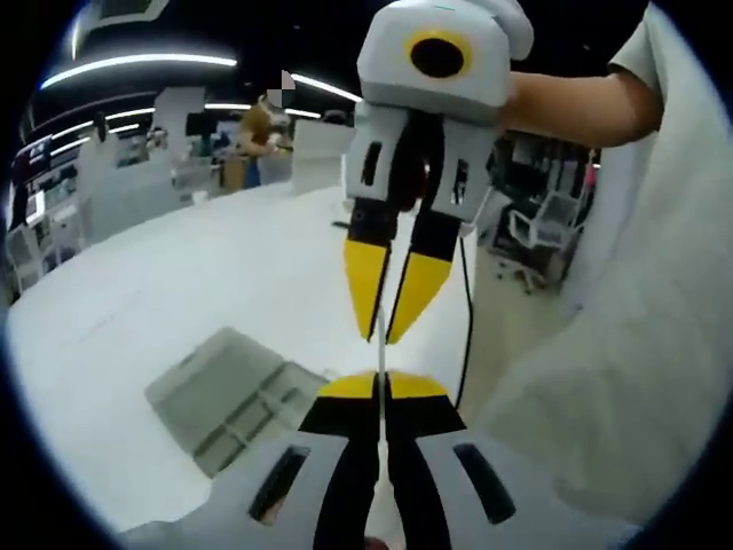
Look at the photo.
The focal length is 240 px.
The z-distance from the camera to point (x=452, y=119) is 0.110 metres.
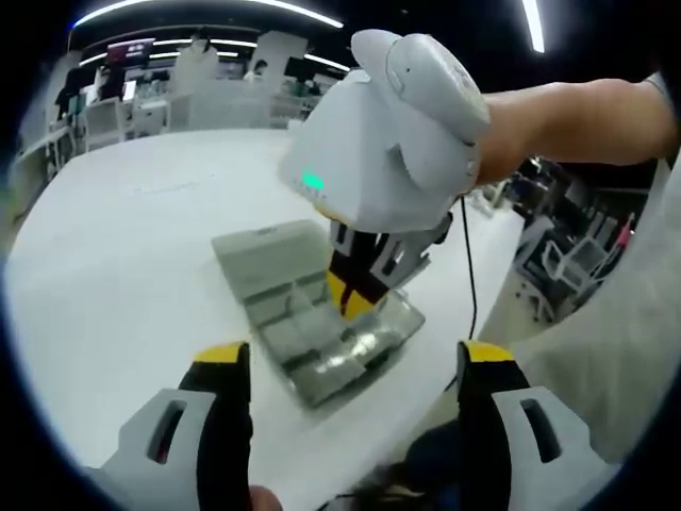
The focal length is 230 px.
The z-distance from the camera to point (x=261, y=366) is 0.189 metres.
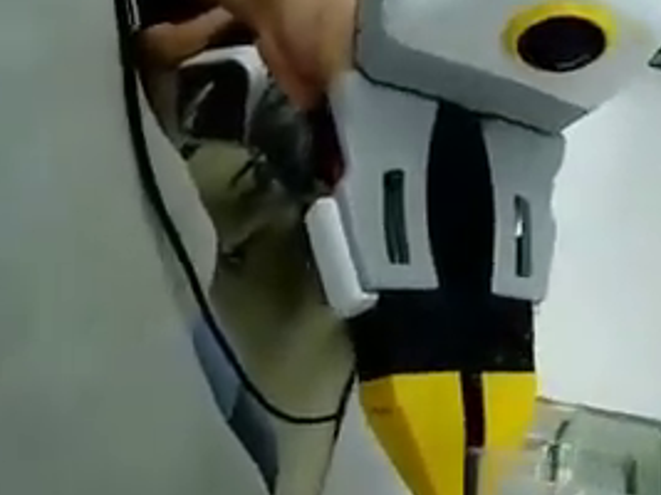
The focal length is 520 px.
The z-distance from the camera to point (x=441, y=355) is 0.132 metres.
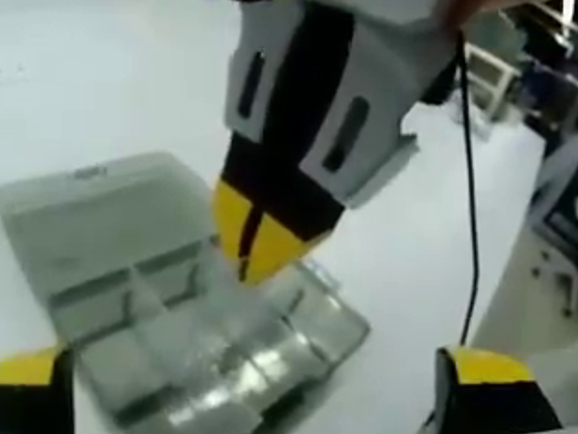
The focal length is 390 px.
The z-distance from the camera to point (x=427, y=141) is 0.724 metres.
